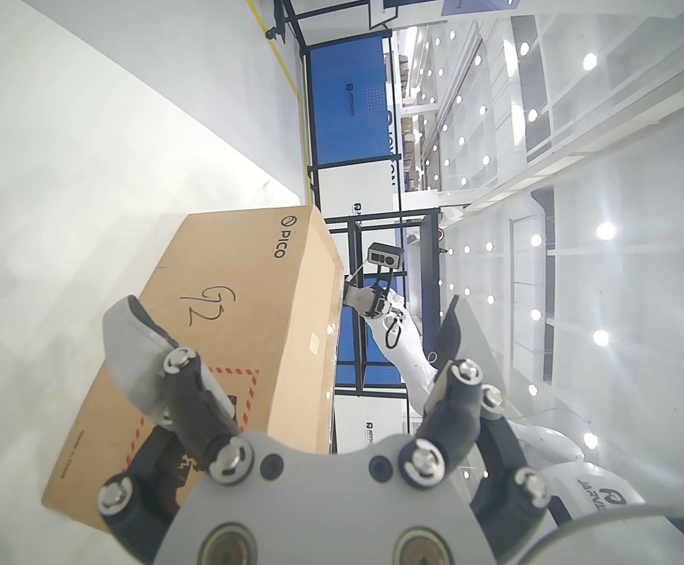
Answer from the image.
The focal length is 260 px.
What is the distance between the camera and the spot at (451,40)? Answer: 395.7 cm.
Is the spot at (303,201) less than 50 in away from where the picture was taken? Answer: No.
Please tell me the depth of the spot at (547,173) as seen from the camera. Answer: 374.3 cm.
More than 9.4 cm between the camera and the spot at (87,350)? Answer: Yes.
